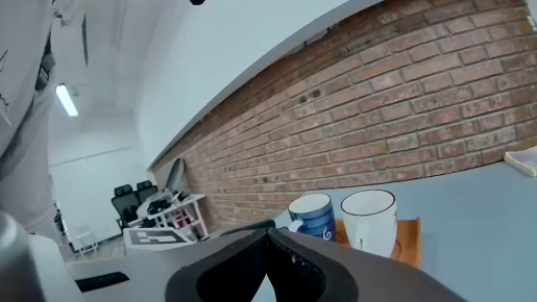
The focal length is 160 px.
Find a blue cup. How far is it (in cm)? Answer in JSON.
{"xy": [312, 214], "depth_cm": 22.9}
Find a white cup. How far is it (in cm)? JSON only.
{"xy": [369, 226], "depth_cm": 16.9}
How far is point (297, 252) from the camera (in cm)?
7.5
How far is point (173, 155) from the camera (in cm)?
196.7
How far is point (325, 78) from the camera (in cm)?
59.5
